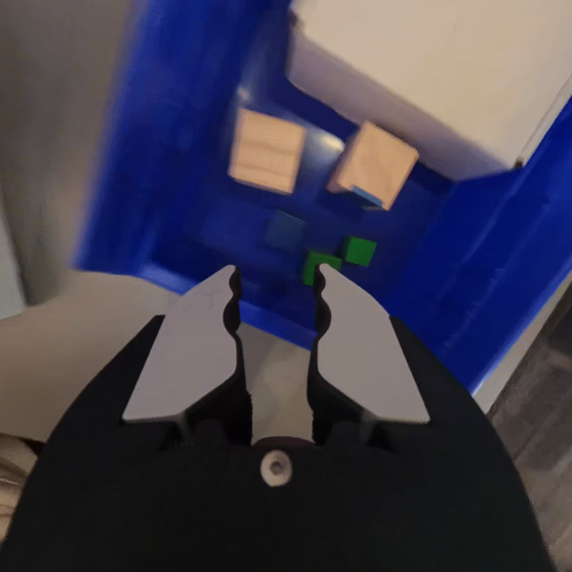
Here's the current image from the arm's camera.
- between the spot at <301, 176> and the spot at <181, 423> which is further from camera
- The spot at <301, 176>.
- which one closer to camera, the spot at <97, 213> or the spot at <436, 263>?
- The spot at <97, 213>.
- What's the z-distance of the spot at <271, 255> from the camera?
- 22.0 cm.
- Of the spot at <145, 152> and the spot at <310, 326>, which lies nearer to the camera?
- The spot at <145, 152>.
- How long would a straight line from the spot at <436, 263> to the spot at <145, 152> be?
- 20.6 cm.
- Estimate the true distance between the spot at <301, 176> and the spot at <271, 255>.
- 6.6 cm.
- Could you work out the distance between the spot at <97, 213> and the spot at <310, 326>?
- 16.5 cm.
